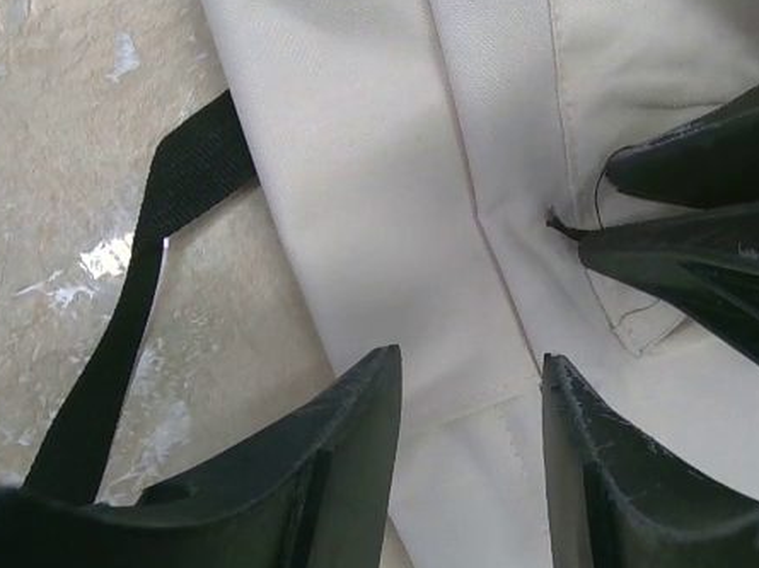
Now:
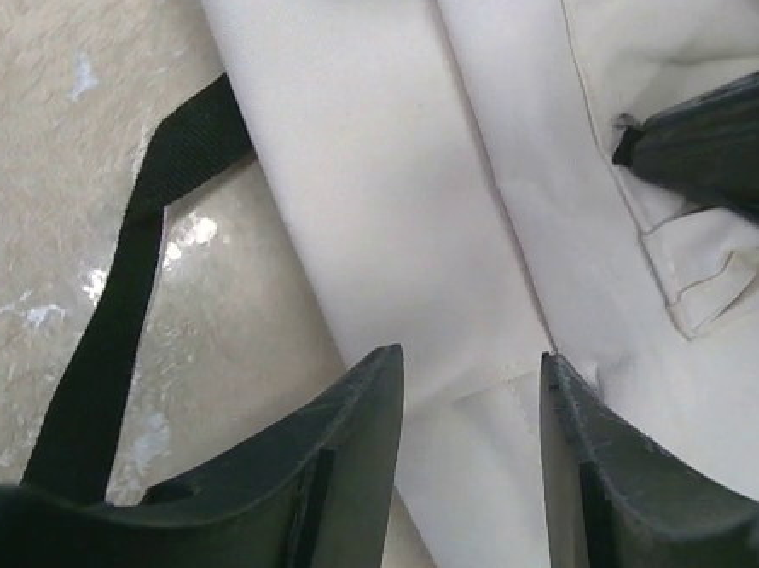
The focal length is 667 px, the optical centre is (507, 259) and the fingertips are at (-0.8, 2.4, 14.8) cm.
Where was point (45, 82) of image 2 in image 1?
[86, 61]
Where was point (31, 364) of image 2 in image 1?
[56, 344]
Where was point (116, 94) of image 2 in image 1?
[156, 78]
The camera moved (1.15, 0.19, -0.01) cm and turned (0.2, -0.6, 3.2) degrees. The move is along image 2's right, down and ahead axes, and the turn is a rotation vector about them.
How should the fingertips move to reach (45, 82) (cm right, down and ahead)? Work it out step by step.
Same point in image 1: (86, 61)
Lens distortion: small
Without the rotation = (86, 61) rotated by (-0.2, 0.6, -3.2) degrees = (86, 88)
Disparity in x = 86 − 45 = 41 px
Pixels from centre = 86 − 507 = -421 px
Depth = (focal length × move right − pixels from centre × move ahead) ÷ disparity = (667 × 1.15 − (-421) × (-0.01)) ÷ 41 = (767.05 − 4.21) ÷ 41 = 762.84 ÷ 41 = 18.6 cm
Right of the camera ≈ -13.1 cm
Down from the camera ≈ -5.0 cm
From the fingertips = (right, down, depth) − fingertips = (-13.1, -5.0, 18.6) − (-0.8, 2.4, 14.8) = (-12.3, -7.4, 3.8) cm
Between the fingers? no
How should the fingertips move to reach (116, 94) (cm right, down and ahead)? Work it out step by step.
Same point in image 1: (156, 78)
Lens distortion: small
Without the rotation = (156, 78) rotated by (-0.2, 0.6, -3.2) degrees = (156, 101)
Disparity in x = 156 − 116 = 40 px
Pixels from centre = 156 − 507 = -351 px
Depth = (focal length × move right − pixels from centre × move ahead) ÷ disparity = (667 × 1.15 − (-351) × (-0.01)) ÷ 40 = (767.05 − 3.51) ÷ 40 = 763.54 ÷ 40 = 19.1 cm
Right of the camera = (x − centre x) × depth ÷ focal length = (116 − 507) × 19.1 ÷ 667 = -11.2 cm
Down from the camera = (y − centre y) × depth ÷ focal length = (94 − 259) × 19.1 ÷ 667 = -4.7 cm
From the fingertips = (right, down, depth) − fingertips = (-11.2, -4.7, 19.1) − (-0.8, 2.4, 14.8) = (-10.4, -7.1, 4.3) cm
Between the fingers? no
